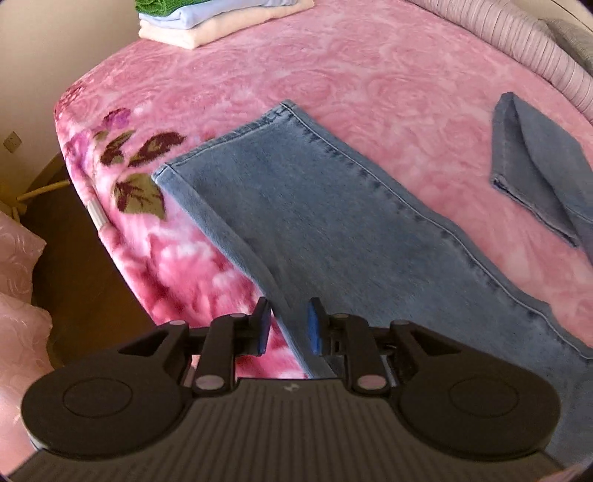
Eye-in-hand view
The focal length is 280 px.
Operator: I wonder if the surface at (292, 236) is further away from the camera than the surface at (214, 336).
A. No
B. Yes
Robot: B
Operator: What's the depth of the surface at (354, 296) in this frame?
A. 0.180 meters
B. 0.086 meters
C. 0.020 meters
D. 0.041 meters
Robot: A
Operator: How far from the camera would you say the surface at (158, 385) is?
A. 0.017 meters
B. 0.098 meters
C. 0.031 meters
D. 0.055 meters
Robot: D
Operator: Checking: how far is the surface at (354, 296) from the surface at (348, 100)?
A. 0.230 meters
B. 0.145 meters
Robot: A
Operator: checking depth order, the surface at (178, 52) or the surface at (348, 100) nearer the camera?
A. the surface at (178, 52)
B. the surface at (348, 100)
Robot: B
Operator: Quick one: depth of the surface at (290, 364)?
A. 0.174 meters
B. 0.118 meters
Robot: A
